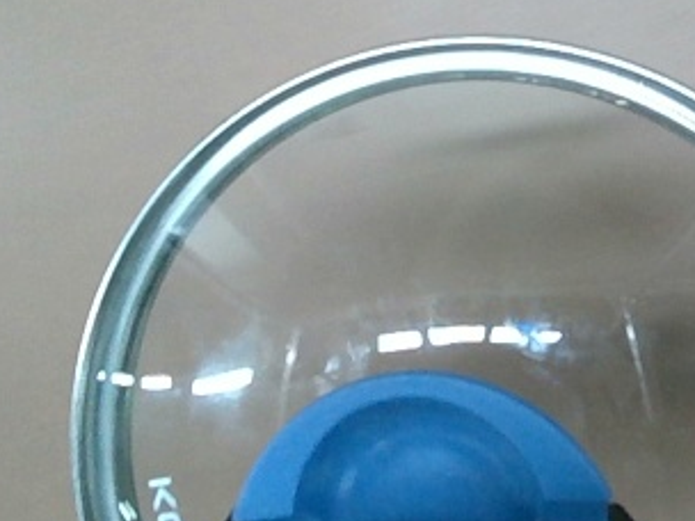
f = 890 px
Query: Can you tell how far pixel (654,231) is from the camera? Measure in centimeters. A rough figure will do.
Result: 30 centimeters
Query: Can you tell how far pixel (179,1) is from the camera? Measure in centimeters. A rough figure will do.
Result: 36 centimeters
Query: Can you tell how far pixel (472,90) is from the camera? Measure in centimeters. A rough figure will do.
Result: 30 centimeters
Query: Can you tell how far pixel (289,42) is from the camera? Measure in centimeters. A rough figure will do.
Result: 35 centimeters
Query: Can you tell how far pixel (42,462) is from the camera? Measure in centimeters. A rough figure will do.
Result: 42 centimeters
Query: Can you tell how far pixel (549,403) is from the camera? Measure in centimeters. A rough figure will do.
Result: 31 centimeters
